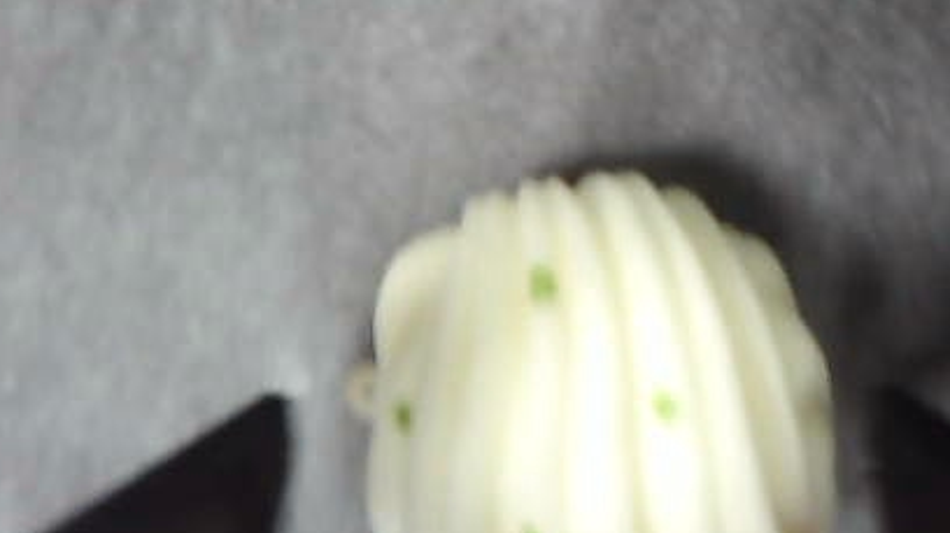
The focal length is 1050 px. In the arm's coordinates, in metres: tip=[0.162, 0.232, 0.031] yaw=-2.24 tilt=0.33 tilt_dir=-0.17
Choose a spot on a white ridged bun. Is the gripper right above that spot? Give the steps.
White ridged bun: pixel (594, 434)
Going straight down, the gripper lands at: (586, 425)
Offset right in the image: about 0.003 m
Offset up in the image: about 0.005 m
Image right, in the arm's axes = (cos(yaw), sin(yaw)) = (cos(-2.24), sin(-2.24)) = (-0.620, -0.784)
Image up, in the arm's axes = (-sin(yaw), cos(yaw)) = (0.784, -0.620)
Move = offset right * image right + offset up * image up = 0.003 * (-0.620, -0.784) + 0.005 * (0.784, -0.620) = (0.002, -0.005) m
New position = tip + move = (0.162, 0.232) + (0.002, -0.005) = (0.164, 0.227) m
Distance to move = sqrt(0.002^2 + (-0.005)^2) = 0.005 m
Lined up (within 0.02 m)? 0.005 < 0.02, so yes
